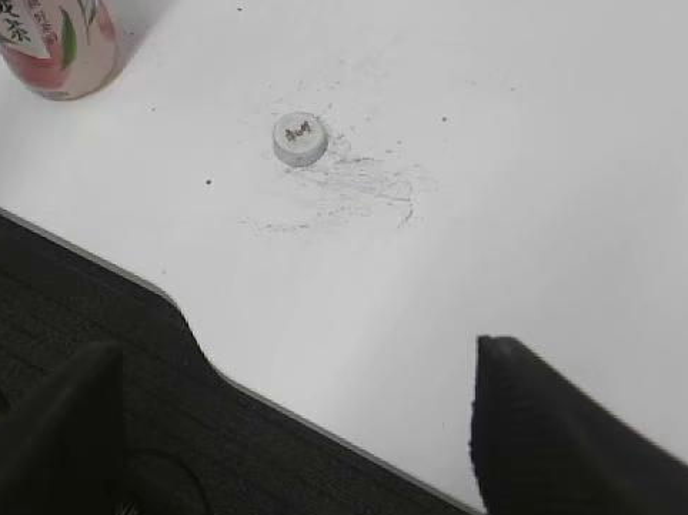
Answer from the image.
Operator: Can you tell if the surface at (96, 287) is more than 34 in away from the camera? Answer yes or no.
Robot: Yes.
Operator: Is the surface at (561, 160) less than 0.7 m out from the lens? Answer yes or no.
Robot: Yes.
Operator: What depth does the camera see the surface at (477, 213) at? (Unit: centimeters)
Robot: 37.0 cm.
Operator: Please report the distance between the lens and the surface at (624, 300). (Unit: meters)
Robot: 0.349 m.
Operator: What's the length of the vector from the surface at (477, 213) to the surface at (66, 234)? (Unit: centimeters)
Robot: 21.5 cm.
